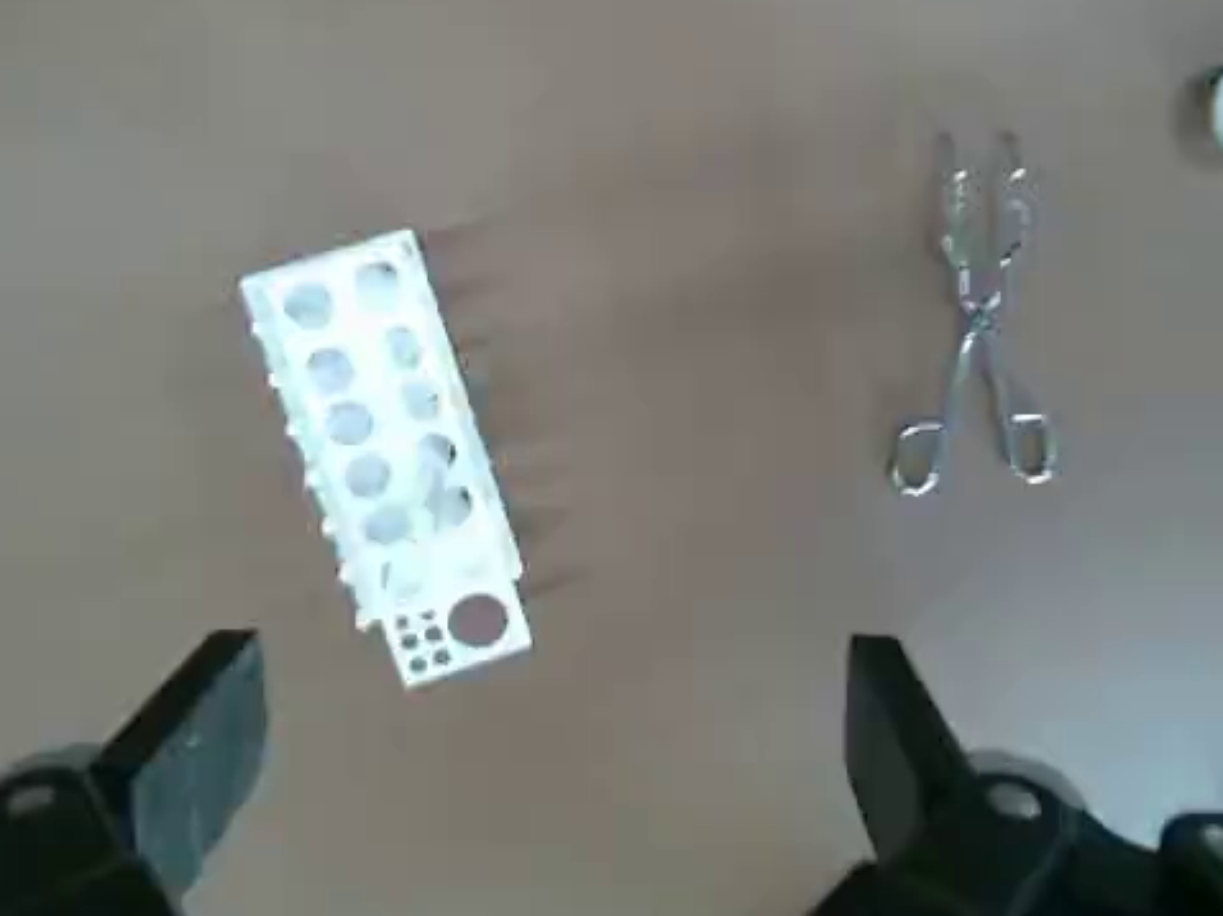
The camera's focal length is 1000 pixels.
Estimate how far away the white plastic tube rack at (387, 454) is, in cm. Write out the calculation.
Actual size ≈ 22.8 cm
Opposite edges: (323, 252), (465, 669)
Size in pixels = √((465 - 323)² + (669 - 252)²) = 441 px
Distance from the camera = focal length × actual size / size in pixels = 1000 × 22.8 / 441 = 51.7 cm
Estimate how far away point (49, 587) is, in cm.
57.5
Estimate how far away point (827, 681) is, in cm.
65.8
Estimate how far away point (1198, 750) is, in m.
0.710
